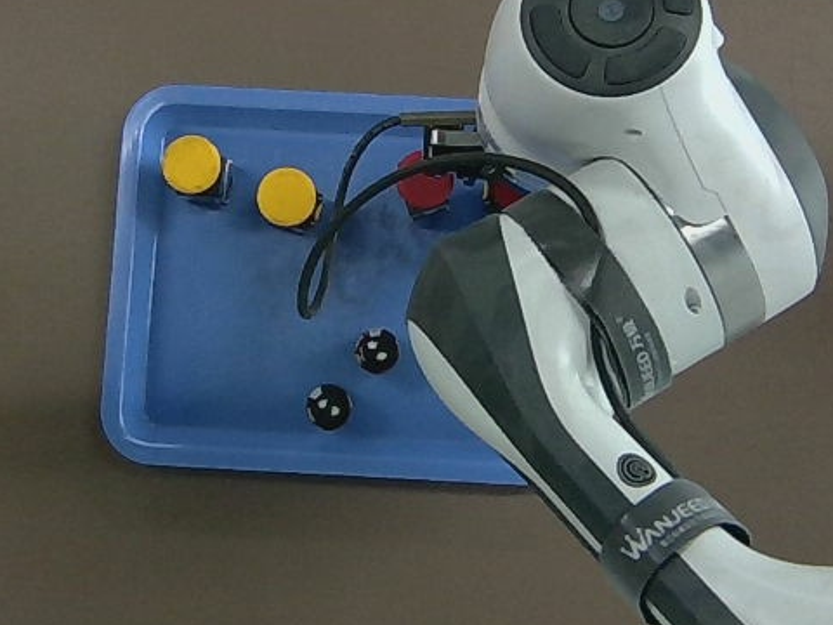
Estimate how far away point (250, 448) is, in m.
0.821
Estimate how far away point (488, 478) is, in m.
0.816
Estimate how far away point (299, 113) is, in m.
0.844
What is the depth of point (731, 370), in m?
0.845
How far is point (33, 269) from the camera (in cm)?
85.1
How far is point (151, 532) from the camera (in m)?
0.835
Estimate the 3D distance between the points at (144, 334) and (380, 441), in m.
0.183
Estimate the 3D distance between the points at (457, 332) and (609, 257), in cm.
6.7
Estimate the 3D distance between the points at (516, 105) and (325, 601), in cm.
46.7
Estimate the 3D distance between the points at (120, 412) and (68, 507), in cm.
8.2
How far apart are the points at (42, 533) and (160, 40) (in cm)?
36.3
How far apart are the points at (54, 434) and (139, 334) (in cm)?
9.4
